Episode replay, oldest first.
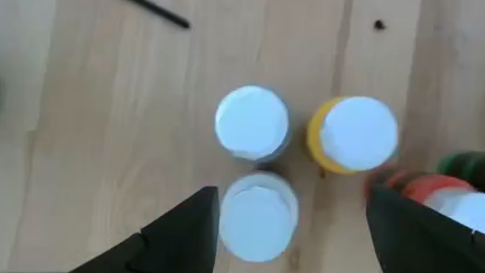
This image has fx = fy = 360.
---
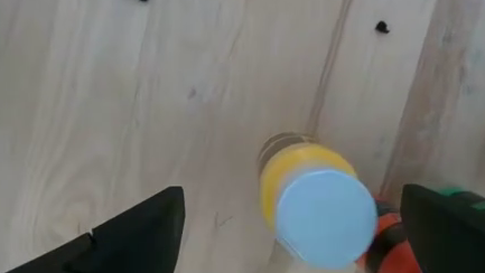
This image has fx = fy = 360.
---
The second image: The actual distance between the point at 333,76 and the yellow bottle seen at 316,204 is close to 110 millimetres.
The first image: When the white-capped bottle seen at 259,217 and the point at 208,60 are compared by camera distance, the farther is the point at 208,60.
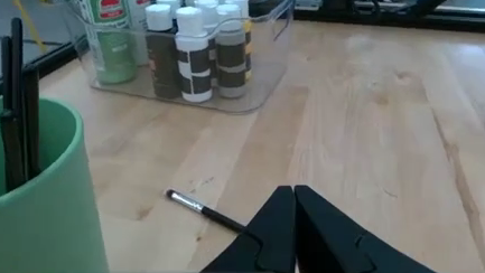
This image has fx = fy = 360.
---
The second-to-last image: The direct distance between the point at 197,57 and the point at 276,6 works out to 48 millimetres.
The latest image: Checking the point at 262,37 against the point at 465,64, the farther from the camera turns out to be the point at 465,64.
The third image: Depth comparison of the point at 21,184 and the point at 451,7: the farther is the point at 451,7.
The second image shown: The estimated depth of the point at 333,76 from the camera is 186 millimetres.
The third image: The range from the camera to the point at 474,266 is 225 millimetres.
